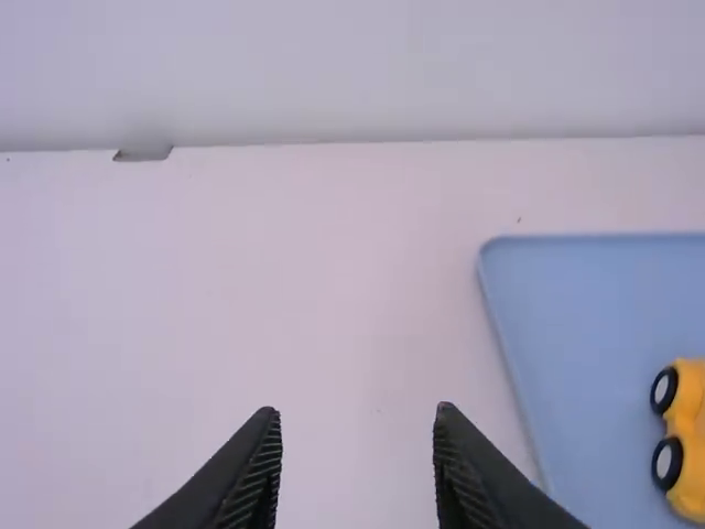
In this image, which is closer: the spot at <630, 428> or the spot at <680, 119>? spot at <630, 428>
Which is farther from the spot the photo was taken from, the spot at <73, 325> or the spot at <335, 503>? spot at <73, 325>
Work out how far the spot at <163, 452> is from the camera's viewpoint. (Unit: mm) 259
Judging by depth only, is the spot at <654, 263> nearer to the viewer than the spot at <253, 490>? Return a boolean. false
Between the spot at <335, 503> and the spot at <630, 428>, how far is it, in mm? 186
